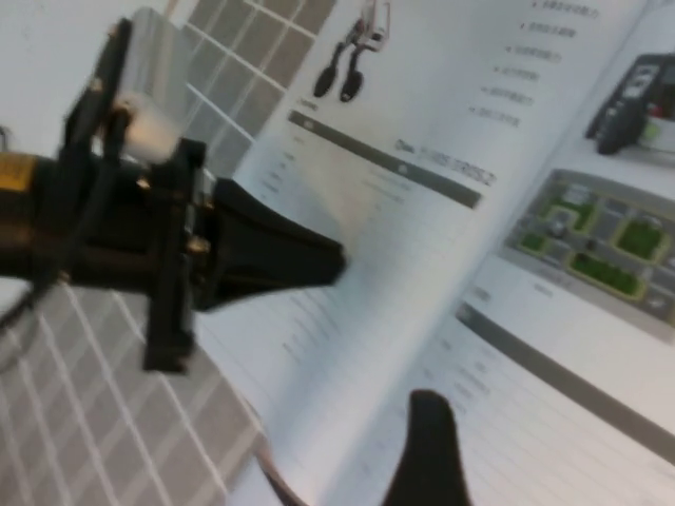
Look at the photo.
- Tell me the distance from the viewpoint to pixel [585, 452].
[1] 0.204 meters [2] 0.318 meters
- 1
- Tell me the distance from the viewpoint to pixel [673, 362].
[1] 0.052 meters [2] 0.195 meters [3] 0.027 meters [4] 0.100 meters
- 2
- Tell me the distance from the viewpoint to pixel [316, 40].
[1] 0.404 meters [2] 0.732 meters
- 1
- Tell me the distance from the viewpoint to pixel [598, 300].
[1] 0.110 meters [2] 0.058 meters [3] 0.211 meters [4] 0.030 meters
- 3
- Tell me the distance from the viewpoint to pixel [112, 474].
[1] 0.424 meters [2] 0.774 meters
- 1
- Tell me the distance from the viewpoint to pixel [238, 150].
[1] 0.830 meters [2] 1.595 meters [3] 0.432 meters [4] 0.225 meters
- 3
